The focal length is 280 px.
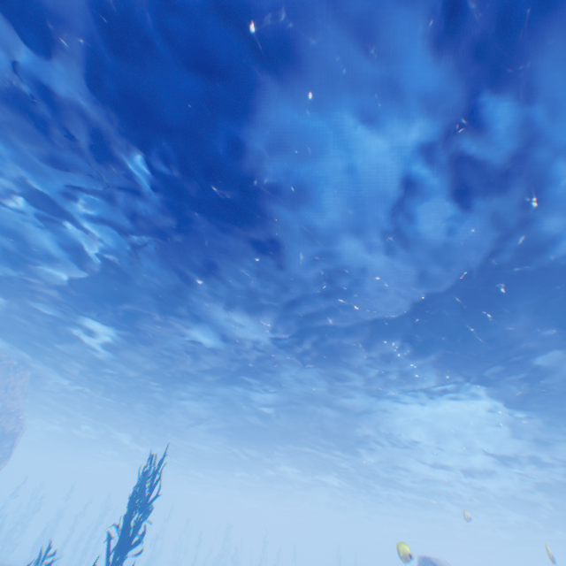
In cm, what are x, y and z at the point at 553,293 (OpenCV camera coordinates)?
(783, 29, 820)

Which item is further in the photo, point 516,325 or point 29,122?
point 516,325

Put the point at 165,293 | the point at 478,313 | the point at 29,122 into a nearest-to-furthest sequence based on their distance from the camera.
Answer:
the point at 29,122 → the point at 478,313 → the point at 165,293

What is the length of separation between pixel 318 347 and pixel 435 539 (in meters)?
64.4

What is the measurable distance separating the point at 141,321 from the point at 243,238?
25.5 feet

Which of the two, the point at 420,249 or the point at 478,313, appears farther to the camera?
the point at 478,313

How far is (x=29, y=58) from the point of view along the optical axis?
6094mm

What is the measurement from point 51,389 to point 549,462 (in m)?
36.1

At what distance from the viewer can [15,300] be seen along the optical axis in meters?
13.8

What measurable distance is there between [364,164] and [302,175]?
146cm

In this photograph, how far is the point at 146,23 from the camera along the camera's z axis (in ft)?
17.5

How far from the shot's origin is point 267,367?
14.4m

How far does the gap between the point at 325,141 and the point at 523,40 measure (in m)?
3.54

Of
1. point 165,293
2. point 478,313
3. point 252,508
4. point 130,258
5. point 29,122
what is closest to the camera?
point 29,122

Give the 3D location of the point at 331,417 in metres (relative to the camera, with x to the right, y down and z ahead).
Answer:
(3.04, 8.51, 17.86)

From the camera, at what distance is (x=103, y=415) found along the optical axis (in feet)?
88.0

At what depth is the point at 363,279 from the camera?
9031 millimetres

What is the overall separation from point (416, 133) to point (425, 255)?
3.38m

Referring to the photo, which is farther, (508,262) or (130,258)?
(130,258)

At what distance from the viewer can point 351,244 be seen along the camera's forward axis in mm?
8156

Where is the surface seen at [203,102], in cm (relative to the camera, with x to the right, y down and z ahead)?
(-172, -392, 614)

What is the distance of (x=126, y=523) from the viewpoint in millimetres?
7633

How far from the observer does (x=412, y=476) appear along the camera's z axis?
79.6 feet
